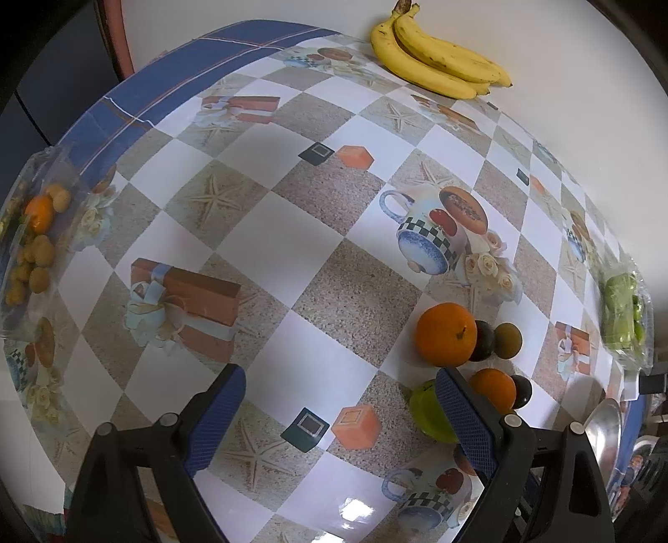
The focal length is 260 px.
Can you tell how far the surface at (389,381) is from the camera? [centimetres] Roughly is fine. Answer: 15 centimeters.
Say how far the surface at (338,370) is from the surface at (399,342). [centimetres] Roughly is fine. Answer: 4 centimeters.
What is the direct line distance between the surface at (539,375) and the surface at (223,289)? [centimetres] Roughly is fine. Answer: 26 centimeters.
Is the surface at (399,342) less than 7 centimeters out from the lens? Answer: No.
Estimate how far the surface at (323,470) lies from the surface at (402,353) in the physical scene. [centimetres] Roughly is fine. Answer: 9 centimeters.
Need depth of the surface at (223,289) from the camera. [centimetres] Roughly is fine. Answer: 15 centimeters.
